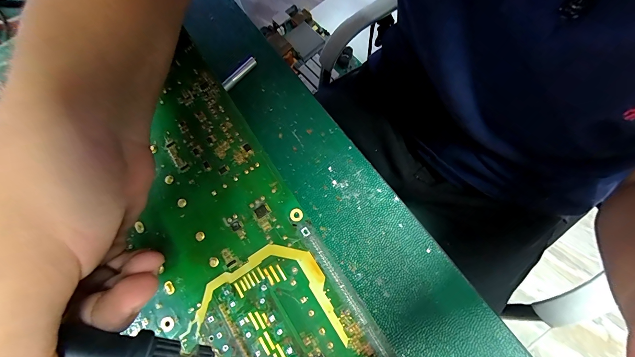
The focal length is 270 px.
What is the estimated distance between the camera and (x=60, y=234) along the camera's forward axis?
8.7 cm

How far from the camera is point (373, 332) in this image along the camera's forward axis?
0.475 feet

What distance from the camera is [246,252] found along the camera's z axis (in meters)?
0.160

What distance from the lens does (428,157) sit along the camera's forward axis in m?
0.390

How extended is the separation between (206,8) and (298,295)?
0.865 ft

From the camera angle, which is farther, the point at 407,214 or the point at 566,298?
the point at 566,298

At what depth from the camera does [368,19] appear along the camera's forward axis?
45.2 centimetres

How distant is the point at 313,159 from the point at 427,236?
0.100 m

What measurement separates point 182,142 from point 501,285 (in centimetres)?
42.6

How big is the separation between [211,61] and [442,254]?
10.77 inches

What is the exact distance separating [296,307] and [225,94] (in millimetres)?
140

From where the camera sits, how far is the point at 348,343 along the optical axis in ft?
0.476

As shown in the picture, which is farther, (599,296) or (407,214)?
(599,296)

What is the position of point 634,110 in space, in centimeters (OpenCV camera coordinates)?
(23.0, -5.0, 19.8)

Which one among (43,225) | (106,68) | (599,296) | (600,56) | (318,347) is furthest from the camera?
(599,296)

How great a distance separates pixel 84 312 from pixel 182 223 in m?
0.065

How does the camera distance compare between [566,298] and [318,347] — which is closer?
[318,347]

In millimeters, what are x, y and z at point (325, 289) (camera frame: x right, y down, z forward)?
(4, 62, 152)

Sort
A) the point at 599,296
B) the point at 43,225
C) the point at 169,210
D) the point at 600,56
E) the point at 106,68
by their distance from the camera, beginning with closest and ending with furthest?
the point at 43,225, the point at 106,68, the point at 169,210, the point at 600,56, the point at 599,296

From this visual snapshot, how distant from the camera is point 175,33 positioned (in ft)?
0.553

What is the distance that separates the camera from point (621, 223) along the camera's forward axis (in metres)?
0.195

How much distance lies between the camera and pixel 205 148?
0.173 metres

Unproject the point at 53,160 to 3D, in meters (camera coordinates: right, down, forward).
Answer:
(-0.090, -0.006, 0.092)
